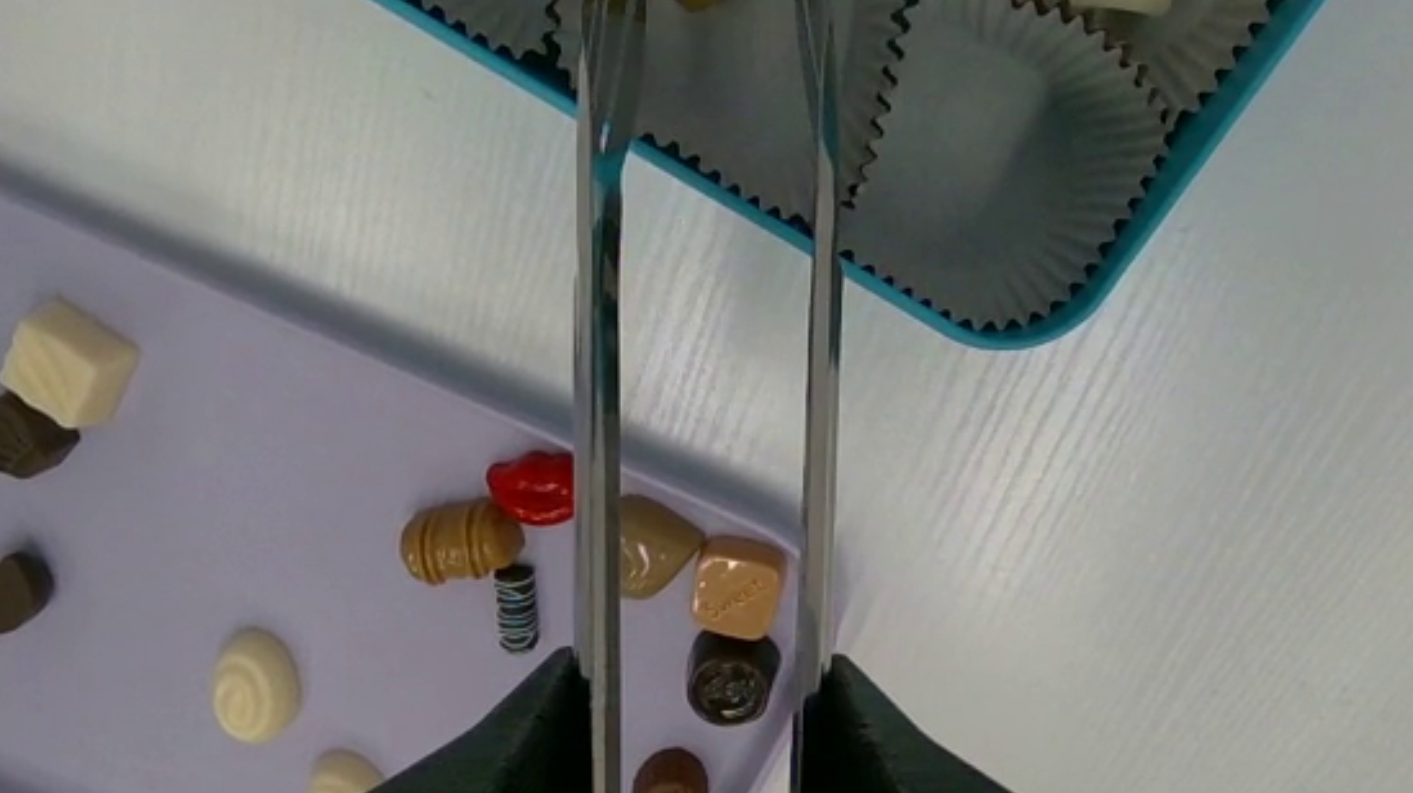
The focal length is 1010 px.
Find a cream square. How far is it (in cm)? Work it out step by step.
Pixel: (73, 366)
Opposite edges: (41, 410), (94, 322)
Span in the image = √((94 - 41)² + (410 - 322)²) = 103 px
Actual span ≈ 2.8 cm
Distance = focal length · actual span / span in the image = 1010 · 2.8 / 103 = 27.5 cm
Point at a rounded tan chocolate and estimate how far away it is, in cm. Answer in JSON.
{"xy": [673, 781], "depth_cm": 30.8}
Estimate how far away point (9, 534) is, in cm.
31.0
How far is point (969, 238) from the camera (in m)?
0.237
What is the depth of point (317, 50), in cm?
24.2
